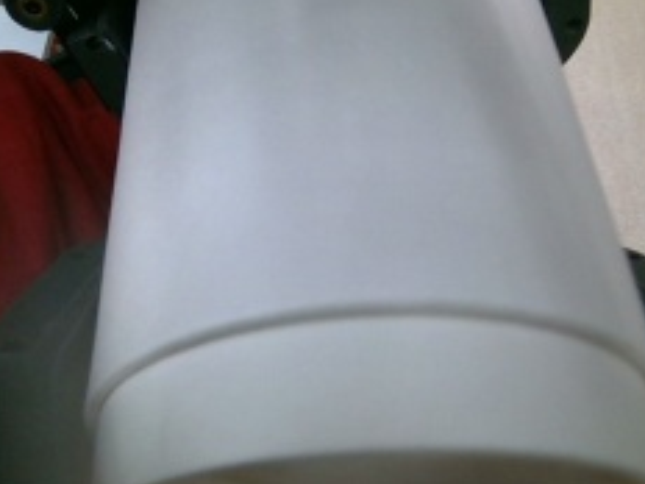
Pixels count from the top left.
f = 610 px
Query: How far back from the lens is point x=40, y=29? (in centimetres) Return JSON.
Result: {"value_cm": 10.2}
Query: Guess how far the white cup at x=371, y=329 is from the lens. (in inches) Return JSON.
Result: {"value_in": 2.0}
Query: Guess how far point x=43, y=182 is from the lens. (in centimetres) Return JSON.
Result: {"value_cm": 24.8}
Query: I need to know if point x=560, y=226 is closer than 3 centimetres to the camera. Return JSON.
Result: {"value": false}
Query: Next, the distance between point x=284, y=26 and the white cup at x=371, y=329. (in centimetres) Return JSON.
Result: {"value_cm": 3.3}
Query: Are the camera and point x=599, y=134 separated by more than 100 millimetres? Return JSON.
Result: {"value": true}
